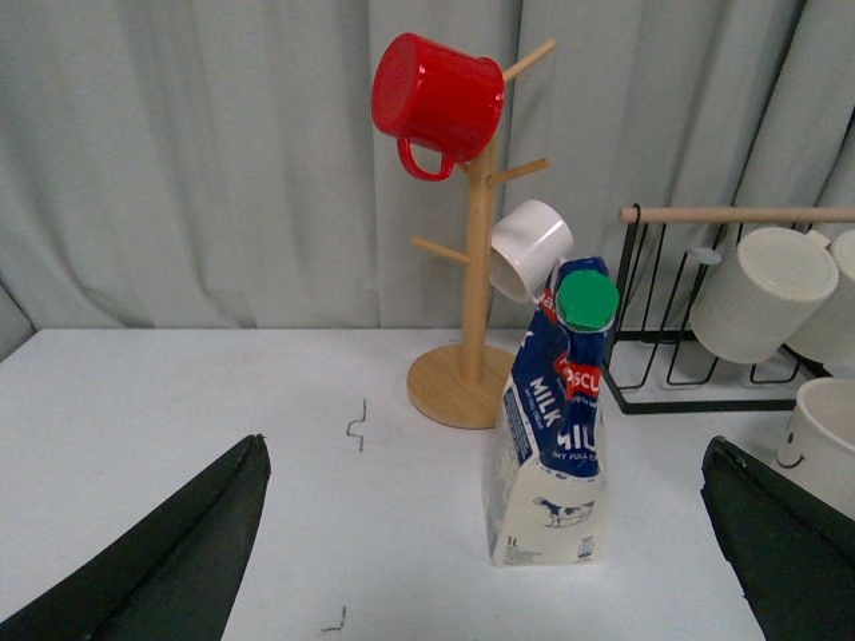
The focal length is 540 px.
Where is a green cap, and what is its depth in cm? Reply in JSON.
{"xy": [589, 297], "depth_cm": 26.5}
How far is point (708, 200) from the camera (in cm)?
52.3
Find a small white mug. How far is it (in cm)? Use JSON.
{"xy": [532, 237], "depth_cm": 45.8}
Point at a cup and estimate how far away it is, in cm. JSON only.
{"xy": [437, 96], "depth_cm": 34.2}
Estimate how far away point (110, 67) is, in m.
0.44
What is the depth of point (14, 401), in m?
0.52
